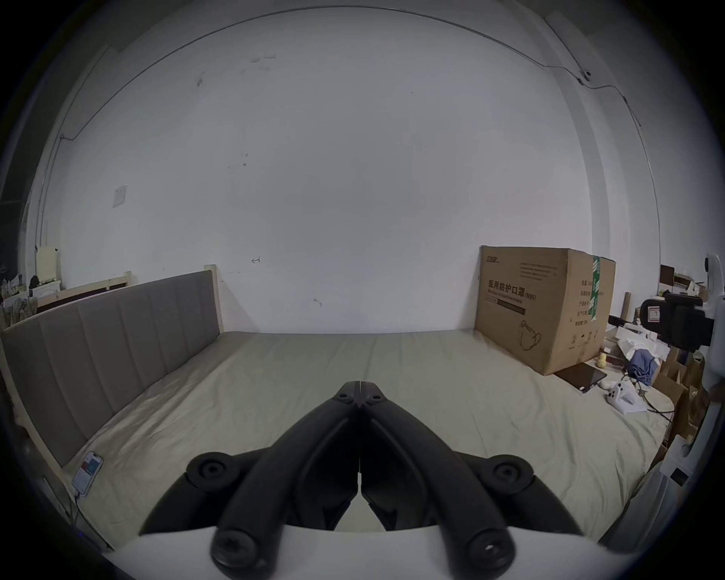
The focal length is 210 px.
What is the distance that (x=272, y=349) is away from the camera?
0.89 meters

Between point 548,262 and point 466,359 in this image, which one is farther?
point 466,359

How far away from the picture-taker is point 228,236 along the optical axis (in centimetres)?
100.4

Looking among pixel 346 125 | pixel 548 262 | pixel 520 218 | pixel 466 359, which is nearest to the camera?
pixel 548 262

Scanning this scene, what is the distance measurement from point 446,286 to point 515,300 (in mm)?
401

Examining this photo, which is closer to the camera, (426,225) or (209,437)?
(209,437)

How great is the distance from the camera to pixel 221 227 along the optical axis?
38.98 inches

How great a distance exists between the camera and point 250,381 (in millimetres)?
630

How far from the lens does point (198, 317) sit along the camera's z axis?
83.7cm

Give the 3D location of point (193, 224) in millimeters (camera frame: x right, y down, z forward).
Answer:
(-992, -388, 967)

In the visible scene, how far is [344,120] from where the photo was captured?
3.054 feet

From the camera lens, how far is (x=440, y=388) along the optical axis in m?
0.62

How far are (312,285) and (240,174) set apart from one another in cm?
75.2

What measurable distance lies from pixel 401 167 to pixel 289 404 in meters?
1.16

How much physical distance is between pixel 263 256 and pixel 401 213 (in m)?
0.76

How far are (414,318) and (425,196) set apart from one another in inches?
26.32

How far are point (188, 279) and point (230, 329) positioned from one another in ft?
1.40

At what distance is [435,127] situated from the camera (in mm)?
964

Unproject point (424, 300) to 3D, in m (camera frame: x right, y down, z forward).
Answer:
(0.342, 0.054, 1.148)

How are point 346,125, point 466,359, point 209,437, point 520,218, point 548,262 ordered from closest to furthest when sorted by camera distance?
point 209,437
point 548,262
point 466,359
point 346,125
point 520,218

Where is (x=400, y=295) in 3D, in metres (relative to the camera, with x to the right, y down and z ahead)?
(0.199, 0.026, 1.133)

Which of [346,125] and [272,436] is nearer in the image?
[272,436]

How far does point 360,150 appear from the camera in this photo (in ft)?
3.20
